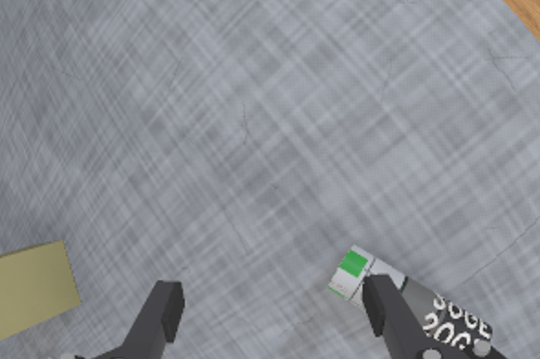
How far does the hand need to go straight ahead to be even with the block at (17, 288)?
A) 12.5 cm B) 6.3 cm
B
How much do I need to move up or down, in my own frame, to center the gripper on the block at (17, 288)?
A) up 5.4 cm B) down 5.4 cm
B
Tell me whether the block at (17, 288) sits left of the fingers.
A) No B) Yes
B
My hand camera: how far up or down to the battery from my aim?
Down 0.9 cm
Work out how much the end effector should move sideways and vertically to point at point (473, 251).
A) left 8.2 cm, up 0.5 cm B) right 8.2 cm, up 0.5 cm
B
Move the jaws to point at point (21, 2): how far each way?
A) right 21.7 cm, up 14.9 cm B) left 21.7 cm, up 14.9 cm C) left 21.7 cm, down 14.9 cm D) right 21.7 cm, down 14.9 cm
B
Sideways adjustment for the battery?
A) right 5.6 cm B) left 5.6 cm
A
Give the vertical distance between the gripper's pointing direction and point (352, 339) in the hand-mounted camera view.
A) down 4.6 cm B) up 4.6 cm
A
